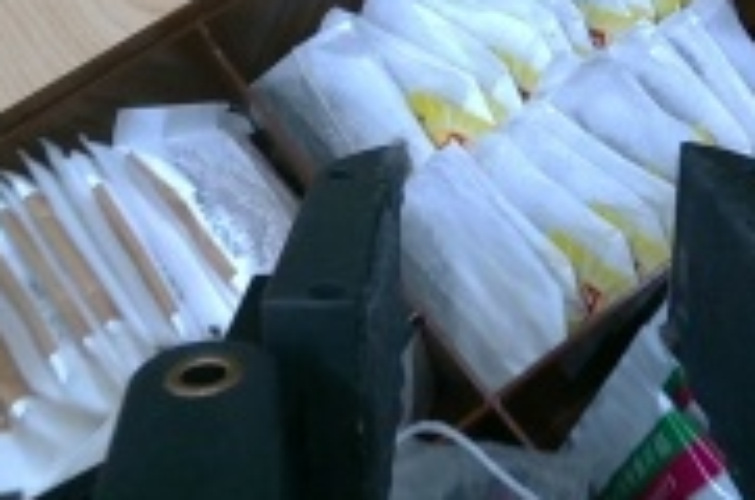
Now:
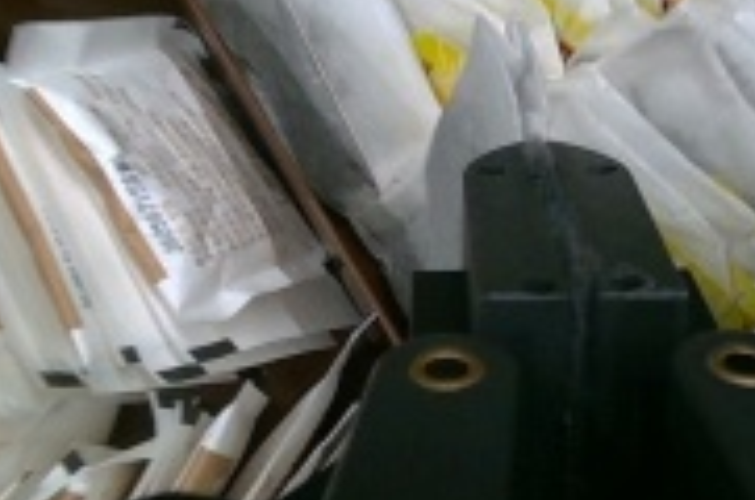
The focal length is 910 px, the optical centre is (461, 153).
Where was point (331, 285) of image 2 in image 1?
hidden
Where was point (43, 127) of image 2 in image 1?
[140, 181]
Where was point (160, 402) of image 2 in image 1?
hidden
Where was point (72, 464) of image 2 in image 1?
hidden
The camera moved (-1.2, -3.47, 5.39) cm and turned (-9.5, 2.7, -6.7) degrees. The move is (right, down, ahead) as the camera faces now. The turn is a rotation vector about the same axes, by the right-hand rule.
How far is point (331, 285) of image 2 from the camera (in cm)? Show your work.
Same point in image 1: hidden, so can't triangulate
Depth ≈ 17.8 cm
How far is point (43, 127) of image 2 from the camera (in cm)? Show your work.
Same point in image 1: (140, 181)
Lens distortion: small
Without the rotation = (140, 181) rotated by (9.5, -2.7, 6.7) degrees = (95, -13)
Parallax in y = -13 - 127 = -140 px
Pixels from centre = -13 - 153 = -166 px
Depth = (focal length * move down - pixels from centre * move ahead) / parallax = (910 * (-3.47) - (-166) * 5.39) / (-140) = (-3157.7 - (-894.74)) / (-140) = -2262.96 / (-140) = 16.2 cm
